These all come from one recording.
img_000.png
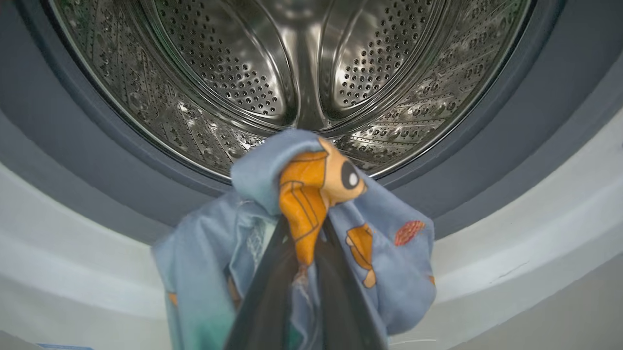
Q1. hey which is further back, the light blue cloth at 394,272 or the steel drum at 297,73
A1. the steel drum

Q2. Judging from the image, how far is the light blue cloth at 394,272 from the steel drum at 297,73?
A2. 41.0 centimeters

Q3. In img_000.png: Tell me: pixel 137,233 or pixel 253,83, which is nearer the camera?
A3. pixel 137,233

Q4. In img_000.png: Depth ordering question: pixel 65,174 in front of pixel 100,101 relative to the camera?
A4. yes

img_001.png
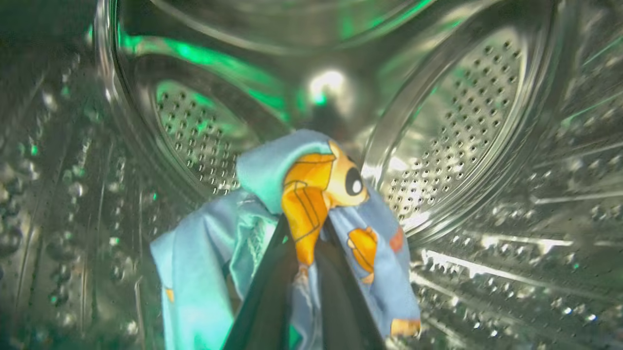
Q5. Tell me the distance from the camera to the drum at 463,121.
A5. 29.2 centimeters

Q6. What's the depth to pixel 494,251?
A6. 27.9 centimeters

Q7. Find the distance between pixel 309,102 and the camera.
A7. 28.9 centimeters

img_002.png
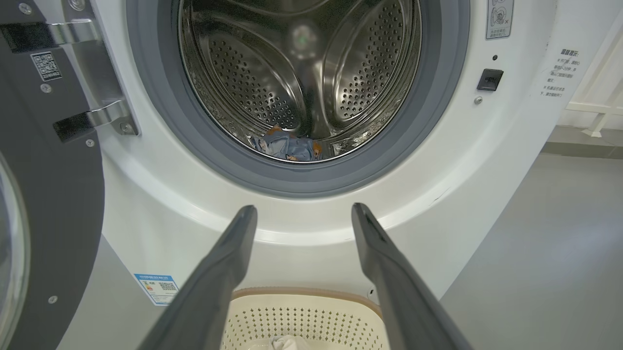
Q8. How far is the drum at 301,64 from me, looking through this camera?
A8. 56.9 centimeters

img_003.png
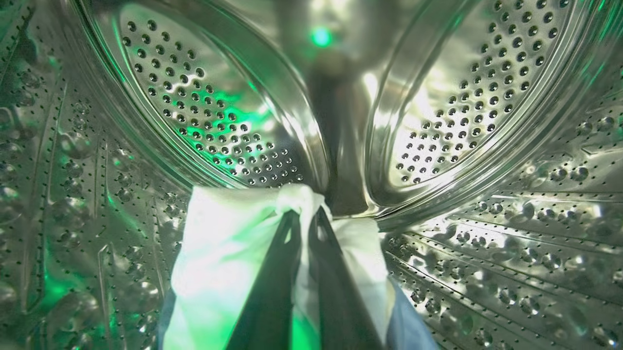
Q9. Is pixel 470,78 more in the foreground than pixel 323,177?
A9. yes

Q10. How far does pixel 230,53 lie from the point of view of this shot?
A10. 25.5 centimeters

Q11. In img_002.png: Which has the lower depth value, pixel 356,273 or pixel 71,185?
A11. pixel 71,185

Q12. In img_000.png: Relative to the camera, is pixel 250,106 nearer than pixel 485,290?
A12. no

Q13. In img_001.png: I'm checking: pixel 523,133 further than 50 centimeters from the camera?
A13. no

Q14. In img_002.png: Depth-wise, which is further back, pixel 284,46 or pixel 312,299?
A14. pixel 284,46

